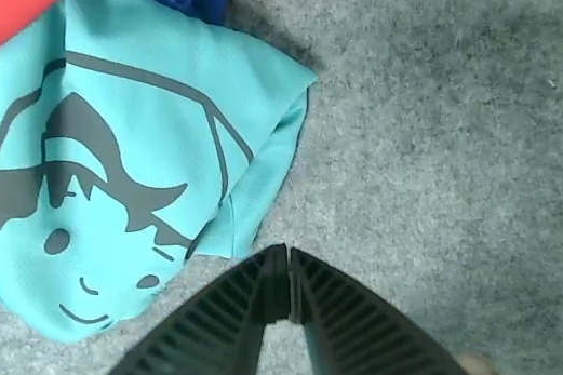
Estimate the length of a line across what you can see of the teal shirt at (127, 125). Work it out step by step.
True size ≈ 14.2 cm
Endpoints: (44, 334), (173, 11)
Apparent size = √((173 − 44)² + (334 − 11)²) = 348 px
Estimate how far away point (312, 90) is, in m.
0.22
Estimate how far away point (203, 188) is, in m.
0.19
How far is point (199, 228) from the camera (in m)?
0.19
